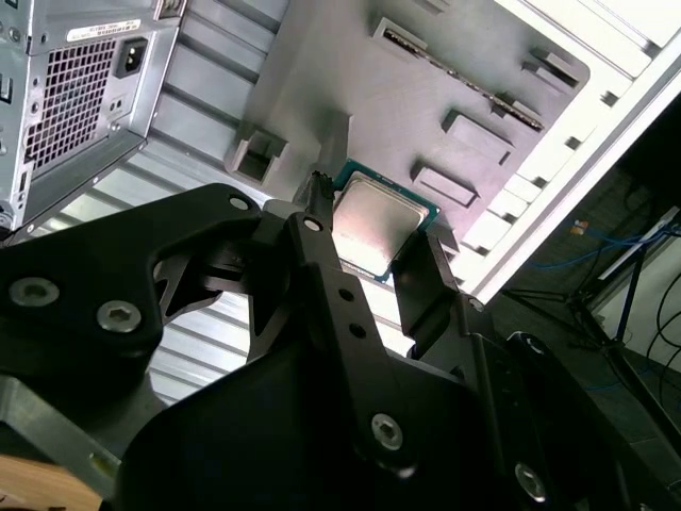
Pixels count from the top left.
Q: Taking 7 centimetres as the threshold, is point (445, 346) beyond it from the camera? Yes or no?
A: yes
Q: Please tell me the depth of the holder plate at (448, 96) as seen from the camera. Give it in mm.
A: 321 millimetres
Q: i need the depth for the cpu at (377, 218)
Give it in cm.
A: 15.4 centimetres
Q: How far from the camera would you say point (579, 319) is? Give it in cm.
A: 127.3 centimetres
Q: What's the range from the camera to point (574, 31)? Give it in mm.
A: 299 millimetres
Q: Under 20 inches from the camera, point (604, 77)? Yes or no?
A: yes
